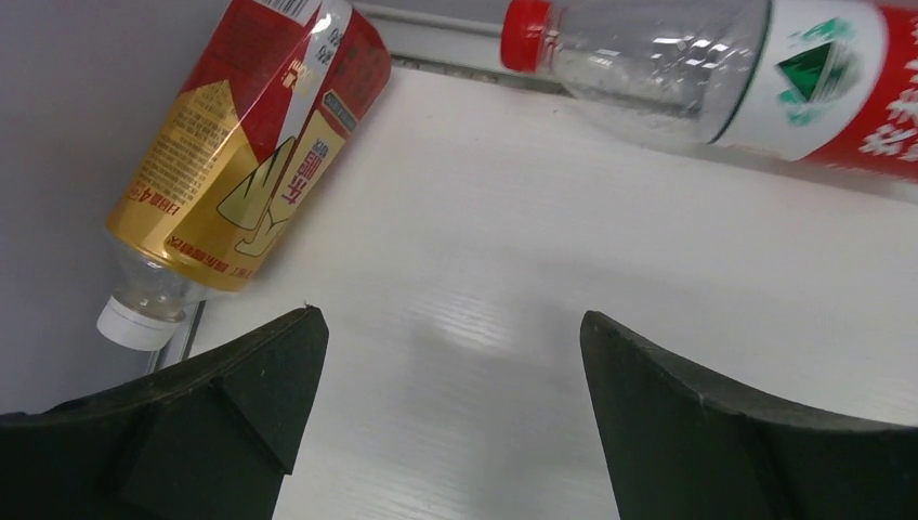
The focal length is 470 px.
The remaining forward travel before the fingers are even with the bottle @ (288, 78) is 0.102 m.
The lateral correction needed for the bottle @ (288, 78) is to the left.
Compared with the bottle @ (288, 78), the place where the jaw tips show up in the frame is lower.
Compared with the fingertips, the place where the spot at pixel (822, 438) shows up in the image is lower.
